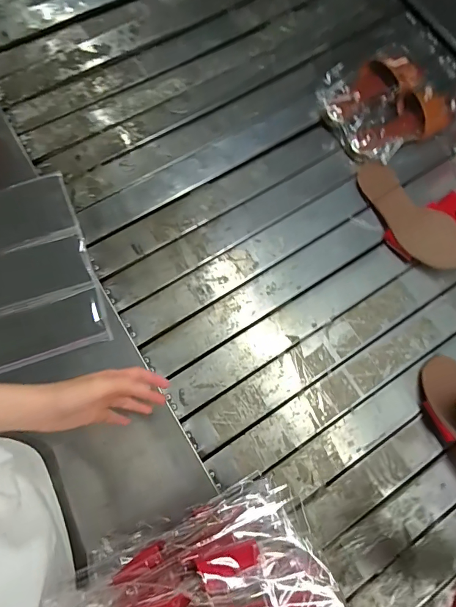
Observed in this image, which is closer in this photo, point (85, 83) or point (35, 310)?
point (35, 310)

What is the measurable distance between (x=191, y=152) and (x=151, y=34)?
0.975ft

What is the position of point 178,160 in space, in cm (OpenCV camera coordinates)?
(-9.2, -26.8, 70.6)

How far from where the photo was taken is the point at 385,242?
0.680m

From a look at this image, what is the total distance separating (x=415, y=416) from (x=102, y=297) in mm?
539

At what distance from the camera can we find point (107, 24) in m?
0.780

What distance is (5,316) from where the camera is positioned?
584 mm

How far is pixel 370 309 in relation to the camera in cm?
65.0

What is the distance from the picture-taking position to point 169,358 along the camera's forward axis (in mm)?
607

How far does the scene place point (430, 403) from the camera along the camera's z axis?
593 millimetres

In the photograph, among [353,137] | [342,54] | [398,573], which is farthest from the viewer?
[342,54]

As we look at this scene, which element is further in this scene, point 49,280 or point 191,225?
point 191,225

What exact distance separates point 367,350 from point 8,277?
59.3 centimetres

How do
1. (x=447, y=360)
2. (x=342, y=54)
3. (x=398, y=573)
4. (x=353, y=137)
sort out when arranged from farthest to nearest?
1. (x=342, y=54)
2. (x=353, y=137)
3. (x=447, y=360)
4. (x=398, y=573)

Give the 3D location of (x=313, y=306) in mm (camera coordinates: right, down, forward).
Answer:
(147, 5, 648)

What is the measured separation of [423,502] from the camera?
576 millimetres

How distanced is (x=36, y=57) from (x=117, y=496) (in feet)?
2.735

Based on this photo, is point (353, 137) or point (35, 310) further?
point (353, 137)

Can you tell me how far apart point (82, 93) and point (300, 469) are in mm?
794

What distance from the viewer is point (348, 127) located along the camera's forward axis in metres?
0.698

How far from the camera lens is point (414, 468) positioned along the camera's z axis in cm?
58.5

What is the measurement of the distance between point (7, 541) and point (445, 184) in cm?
83.2

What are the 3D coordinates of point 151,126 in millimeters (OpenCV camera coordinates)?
(-149, -343, 730)
